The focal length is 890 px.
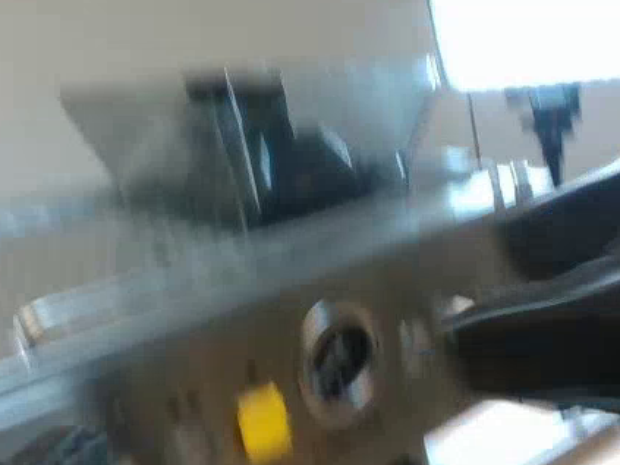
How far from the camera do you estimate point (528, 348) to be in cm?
23.3

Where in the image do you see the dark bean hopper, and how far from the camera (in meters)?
(263, 143), 0.427 meters

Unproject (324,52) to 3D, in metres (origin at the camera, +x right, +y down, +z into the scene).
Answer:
(0.017, -0.206, 1.033)

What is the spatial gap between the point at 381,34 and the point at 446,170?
2.032ft

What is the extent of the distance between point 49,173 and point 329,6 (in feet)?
1.246

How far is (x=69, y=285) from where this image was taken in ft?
1.178

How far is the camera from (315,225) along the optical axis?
1.340 ft

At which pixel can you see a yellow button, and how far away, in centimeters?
(263, 423), 34.2 centimeters

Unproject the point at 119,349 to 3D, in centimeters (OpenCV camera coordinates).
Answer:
(-6.2, 3.9, 29.7)

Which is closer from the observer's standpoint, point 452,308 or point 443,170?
point 452,308

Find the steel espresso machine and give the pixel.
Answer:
[337,277]

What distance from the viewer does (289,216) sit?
434 millimetres

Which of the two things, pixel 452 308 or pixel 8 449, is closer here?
pixel 8 449

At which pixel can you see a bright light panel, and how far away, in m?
(543,5), 0.887 m

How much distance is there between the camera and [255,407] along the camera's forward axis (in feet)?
1.110

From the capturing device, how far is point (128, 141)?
1.523ft

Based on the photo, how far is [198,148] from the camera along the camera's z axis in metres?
0.433

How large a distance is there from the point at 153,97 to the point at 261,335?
0.502 feet

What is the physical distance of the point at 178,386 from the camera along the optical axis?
0.315m

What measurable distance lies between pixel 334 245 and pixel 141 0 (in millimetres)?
592

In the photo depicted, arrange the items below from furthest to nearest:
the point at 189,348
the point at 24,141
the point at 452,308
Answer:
the point at 24,141, the point at 452,308, the point at 189,348
